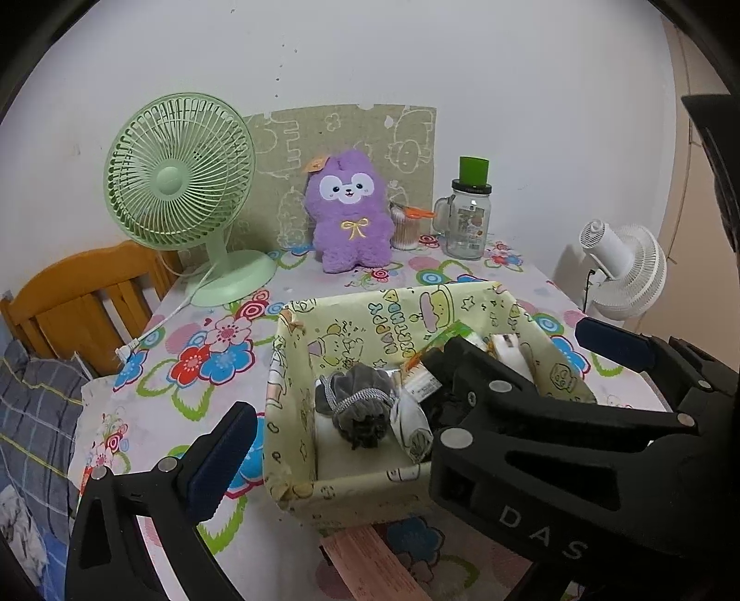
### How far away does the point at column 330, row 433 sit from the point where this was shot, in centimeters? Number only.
20.5

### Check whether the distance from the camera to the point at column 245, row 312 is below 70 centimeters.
yes

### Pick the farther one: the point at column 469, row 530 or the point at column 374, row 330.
point at column 374, row 330

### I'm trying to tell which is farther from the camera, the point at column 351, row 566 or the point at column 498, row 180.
point at column 498, row 180

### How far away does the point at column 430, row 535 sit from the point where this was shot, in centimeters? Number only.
16.3

